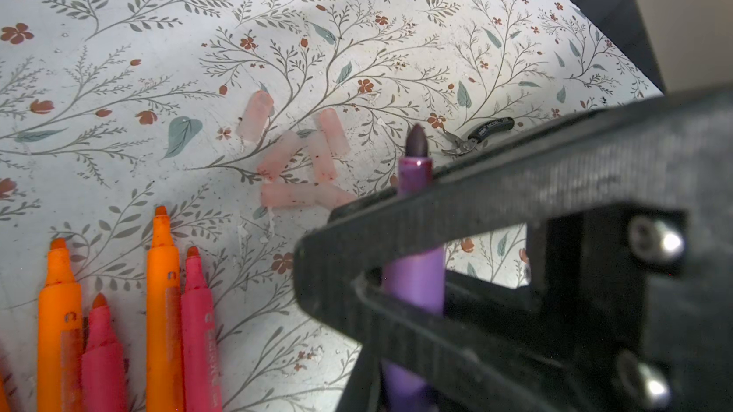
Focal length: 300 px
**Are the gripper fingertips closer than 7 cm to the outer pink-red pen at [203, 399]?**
no

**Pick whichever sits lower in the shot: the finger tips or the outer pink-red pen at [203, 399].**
the outer pink-red pen at [203, 399]

